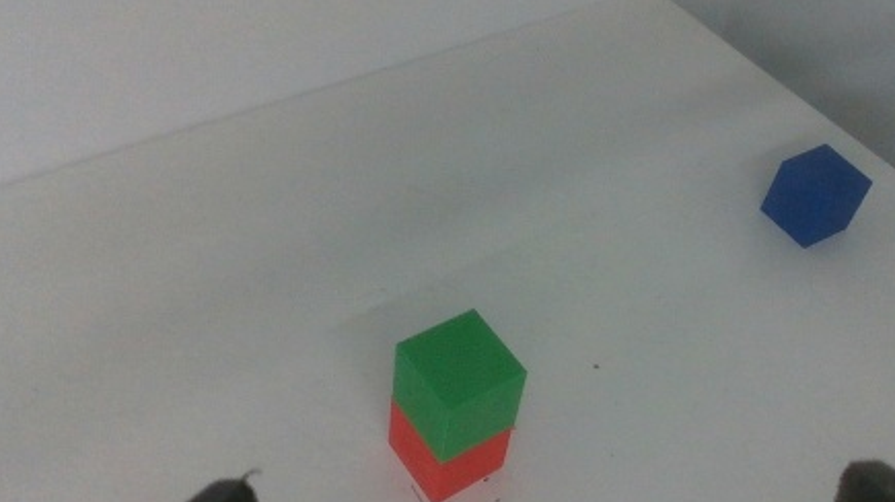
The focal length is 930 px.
In reality, the blue cube located at (817,190) is 6.5 cm wide.
Between the blue cube located at (817,190) and the green cube located at (461,375), the one that lies farther from the camera is the blue cube.
In the real scene, the blue cube located at (817,190) and the green cube located at (461,375) are separated by 34.6 cm, point to point.
